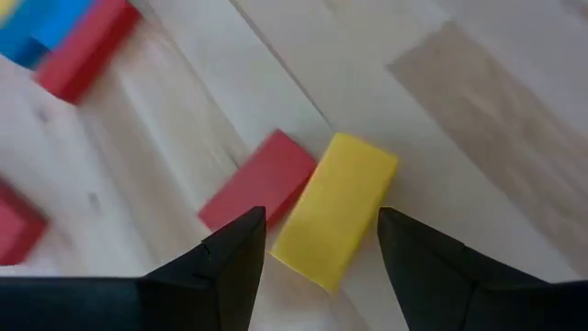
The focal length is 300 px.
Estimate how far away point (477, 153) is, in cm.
14.3
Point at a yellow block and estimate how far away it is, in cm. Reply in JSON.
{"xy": [334, 210], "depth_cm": 12.0}
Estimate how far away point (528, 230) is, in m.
0.132
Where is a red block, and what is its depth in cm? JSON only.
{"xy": [258, 179], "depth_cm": 14.4}
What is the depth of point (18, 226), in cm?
16.4
